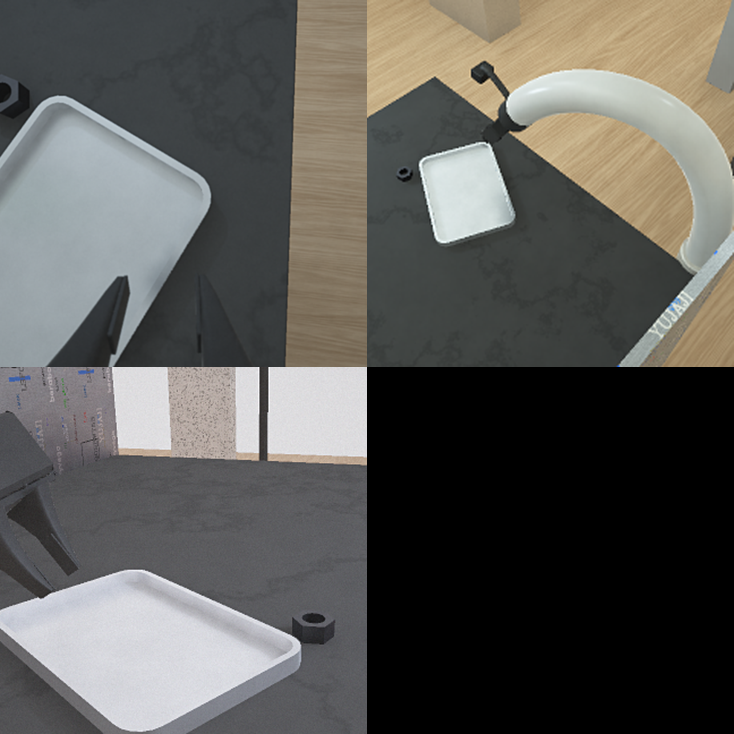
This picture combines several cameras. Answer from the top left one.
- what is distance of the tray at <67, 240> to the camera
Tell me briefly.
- The camera is separated from the tray at <67, 240> by 9.6 inches.
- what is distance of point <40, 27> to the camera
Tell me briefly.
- The camera is separated from point <40, 27> by 11.3 inches.
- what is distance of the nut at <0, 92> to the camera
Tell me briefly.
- The camera is separated from the nut at <0, 92> by 10.6 inches.
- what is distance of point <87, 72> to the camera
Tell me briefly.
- The camera is separated from point <87, 72> by 10.7 inches.
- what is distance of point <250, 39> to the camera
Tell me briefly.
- The camera is separated from point <250, 39> by 10.4 inches.
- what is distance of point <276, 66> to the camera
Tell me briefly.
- The camera is separated from point <276, 66> by 10.2 inches.
